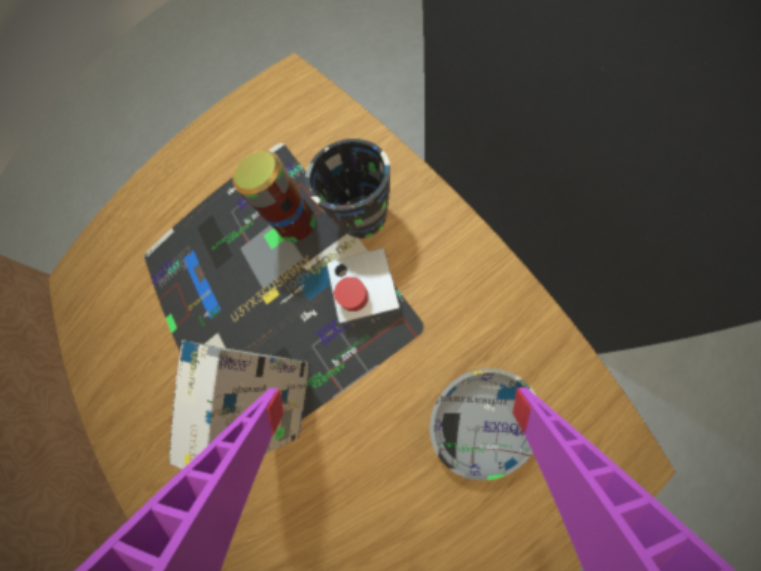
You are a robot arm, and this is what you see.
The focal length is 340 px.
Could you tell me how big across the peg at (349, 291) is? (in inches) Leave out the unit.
1.3
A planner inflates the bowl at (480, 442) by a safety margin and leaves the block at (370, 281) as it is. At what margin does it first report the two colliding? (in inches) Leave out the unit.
3.8
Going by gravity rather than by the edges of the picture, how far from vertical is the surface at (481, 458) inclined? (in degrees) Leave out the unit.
50
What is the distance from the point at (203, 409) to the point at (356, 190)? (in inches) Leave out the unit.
12.2
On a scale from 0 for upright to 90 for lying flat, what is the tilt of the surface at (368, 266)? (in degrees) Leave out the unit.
90
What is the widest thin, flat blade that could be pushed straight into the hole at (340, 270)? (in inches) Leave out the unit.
0.6
